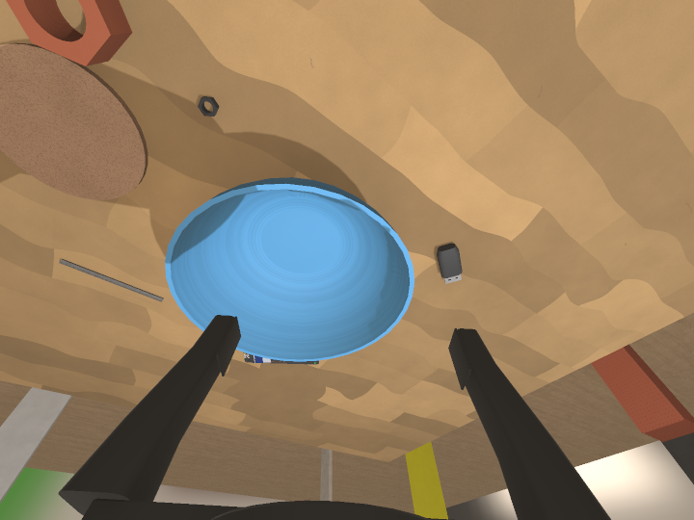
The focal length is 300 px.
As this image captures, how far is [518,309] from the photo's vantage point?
1.022ft

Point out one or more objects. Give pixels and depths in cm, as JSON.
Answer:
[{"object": "nut", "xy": [204, 109], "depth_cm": 18.1}, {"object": "plug", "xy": [449, 262], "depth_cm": 25.6}, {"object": "coaster", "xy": [67, 125], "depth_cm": 18.3}, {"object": "bowl", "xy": [291, 269], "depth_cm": 26.1}]

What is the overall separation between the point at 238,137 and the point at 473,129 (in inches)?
5.96

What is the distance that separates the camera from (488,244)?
0.256m

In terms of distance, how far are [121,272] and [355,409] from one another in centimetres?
34.5

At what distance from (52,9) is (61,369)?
37.4cm

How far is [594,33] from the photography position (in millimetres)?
166

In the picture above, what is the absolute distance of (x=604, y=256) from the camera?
0.269 meters

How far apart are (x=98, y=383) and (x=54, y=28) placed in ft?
1.272

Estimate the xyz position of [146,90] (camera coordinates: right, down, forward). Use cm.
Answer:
(-11.6, -9.9, 17.6)

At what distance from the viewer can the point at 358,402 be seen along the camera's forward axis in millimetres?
428

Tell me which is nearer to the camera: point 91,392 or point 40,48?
point 40,48

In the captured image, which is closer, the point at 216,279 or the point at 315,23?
the point at 315,23

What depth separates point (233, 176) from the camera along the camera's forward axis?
0.211 meters

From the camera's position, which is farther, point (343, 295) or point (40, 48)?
point (343, 295)

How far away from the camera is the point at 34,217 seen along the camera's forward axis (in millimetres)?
226

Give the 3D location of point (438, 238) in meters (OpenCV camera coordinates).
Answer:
(0.075, -0.018, 0.251)

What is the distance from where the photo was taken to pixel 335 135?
19.5 centimetres
